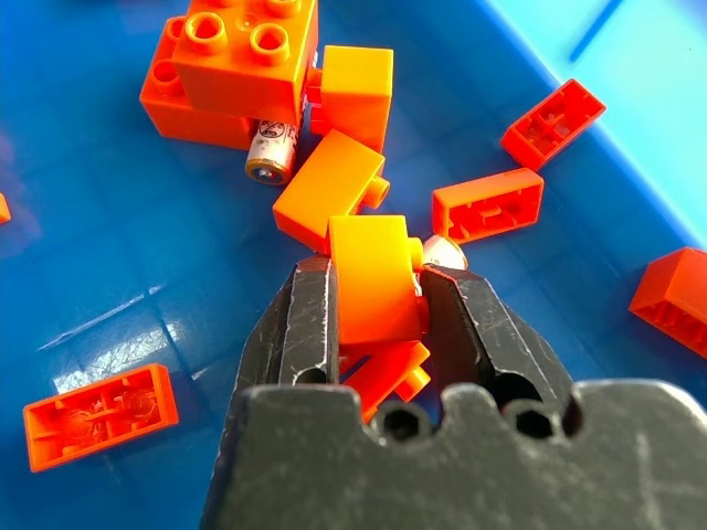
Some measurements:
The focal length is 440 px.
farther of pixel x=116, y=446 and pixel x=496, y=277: pixel x=496, y=277
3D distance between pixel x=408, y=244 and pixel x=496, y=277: 1.6 inches
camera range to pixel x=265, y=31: 4.2 inches
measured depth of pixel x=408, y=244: 4.1 inches
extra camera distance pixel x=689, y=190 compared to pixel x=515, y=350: 2.5 inches
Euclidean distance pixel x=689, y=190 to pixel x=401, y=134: 3.6 inches
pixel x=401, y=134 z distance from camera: 5.7 inches
